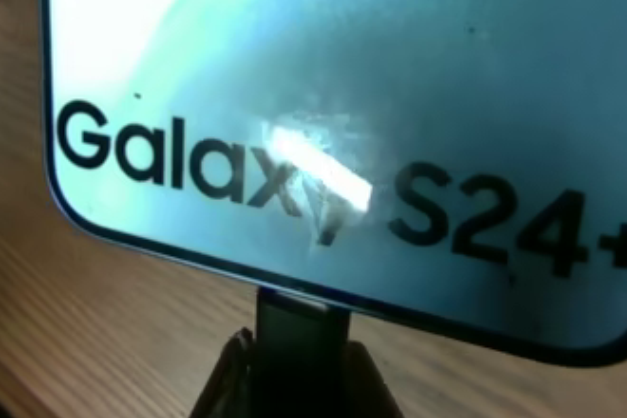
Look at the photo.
Please say distance from gripper finger tip until the charger at (301,329).
1. 3.5 centimeters
2. 2.0 centimeters
2
